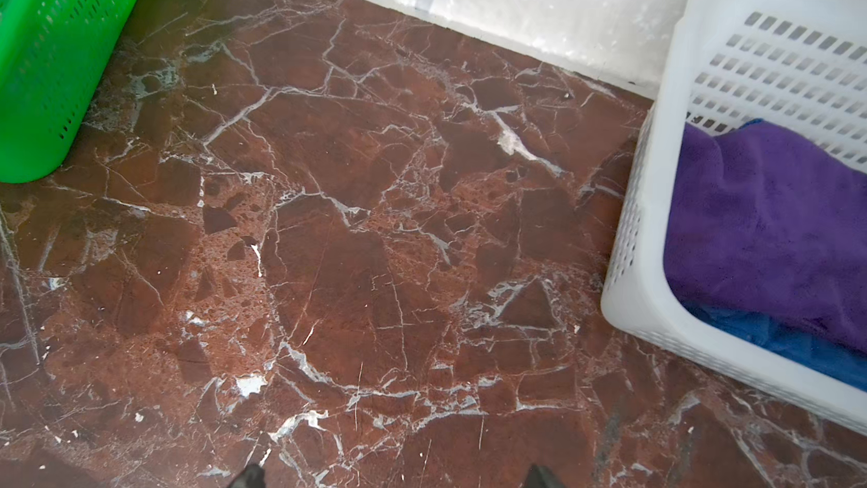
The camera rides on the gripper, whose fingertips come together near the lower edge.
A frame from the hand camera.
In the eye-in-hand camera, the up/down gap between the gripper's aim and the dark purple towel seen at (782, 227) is 7 millimetres up.
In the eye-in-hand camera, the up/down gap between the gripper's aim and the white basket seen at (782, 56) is 109 millimetres up.
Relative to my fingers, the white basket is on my right.
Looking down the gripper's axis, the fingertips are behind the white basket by 239 millimetres.
